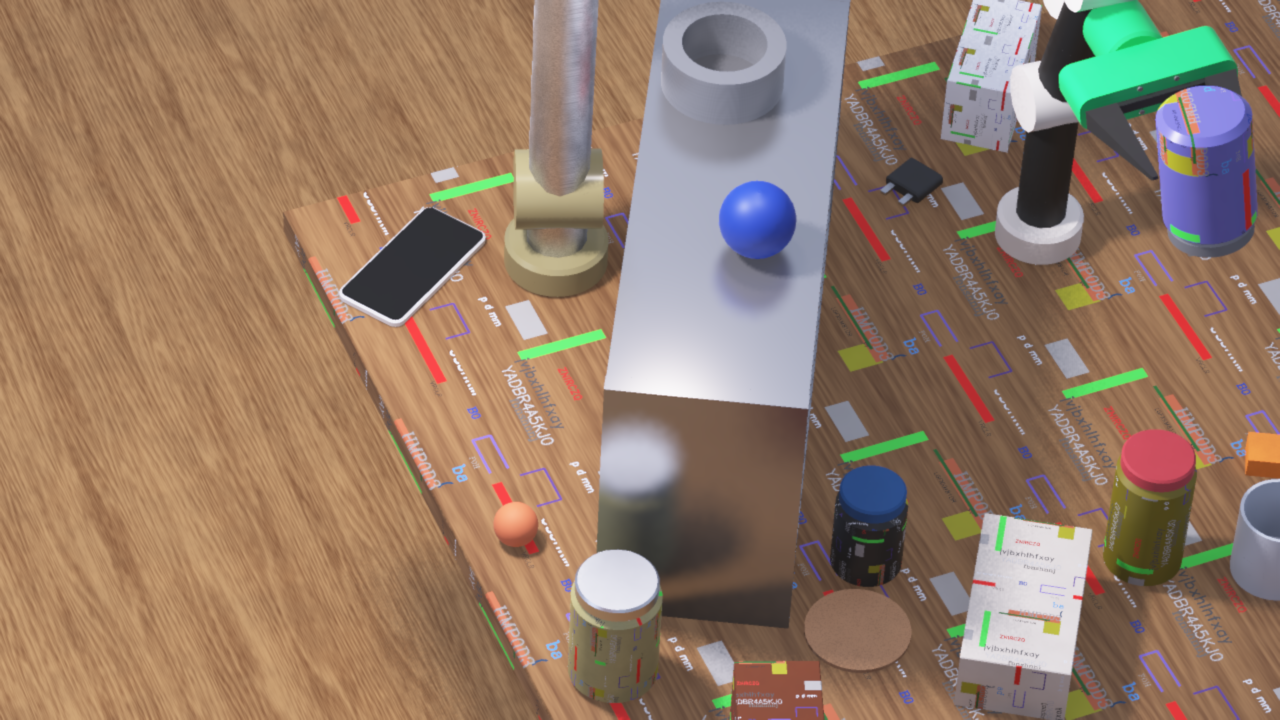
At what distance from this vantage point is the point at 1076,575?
165.44 inches

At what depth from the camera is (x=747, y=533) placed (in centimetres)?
414.9

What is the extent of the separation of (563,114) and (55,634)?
119.0cm

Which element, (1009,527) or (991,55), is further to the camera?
(991,55)

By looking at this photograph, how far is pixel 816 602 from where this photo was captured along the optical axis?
167.27 inches

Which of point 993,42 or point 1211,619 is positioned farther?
point 993,42

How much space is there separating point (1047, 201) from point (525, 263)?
49.2 centimetres

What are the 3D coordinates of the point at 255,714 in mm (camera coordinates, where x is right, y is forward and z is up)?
(-412, 5187, -380)

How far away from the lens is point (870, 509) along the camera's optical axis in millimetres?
4199

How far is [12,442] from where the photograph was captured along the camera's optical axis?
17.885 ft

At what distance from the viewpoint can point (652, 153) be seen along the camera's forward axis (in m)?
4.243

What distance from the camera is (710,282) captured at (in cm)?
413.3

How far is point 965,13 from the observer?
19.751ft

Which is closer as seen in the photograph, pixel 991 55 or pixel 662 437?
pixel 662 437

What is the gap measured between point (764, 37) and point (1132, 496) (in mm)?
521

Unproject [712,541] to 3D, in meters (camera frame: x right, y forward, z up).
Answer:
(0.062, 4.161, -0.156)

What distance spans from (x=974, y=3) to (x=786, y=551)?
0.769 metres
